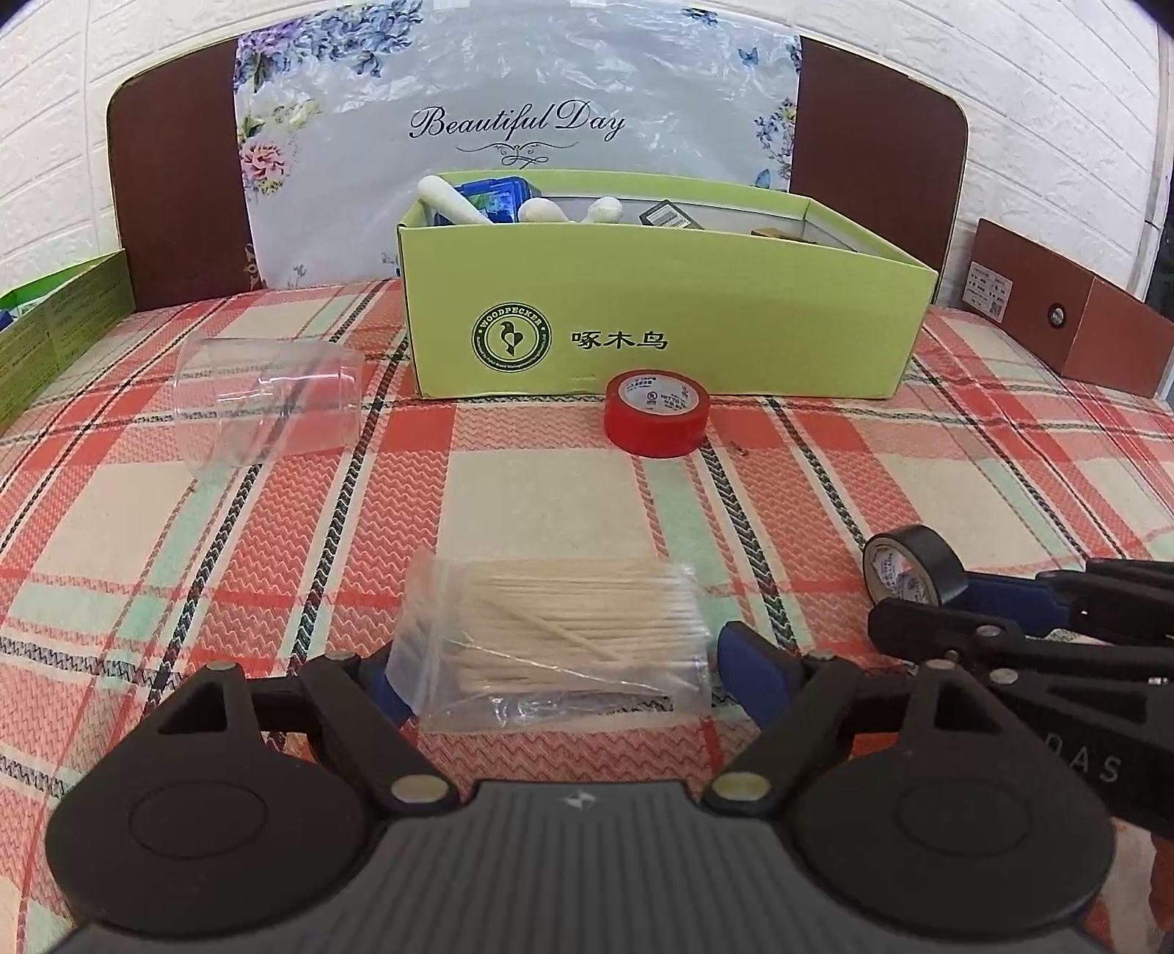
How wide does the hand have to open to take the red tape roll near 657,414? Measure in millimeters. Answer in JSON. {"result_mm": 45}
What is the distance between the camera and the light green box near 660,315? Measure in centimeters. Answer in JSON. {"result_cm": 23.9}
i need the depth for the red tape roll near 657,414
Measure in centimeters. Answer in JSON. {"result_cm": 22.2}
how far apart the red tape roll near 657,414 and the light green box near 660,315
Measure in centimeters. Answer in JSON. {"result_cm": 5.2}
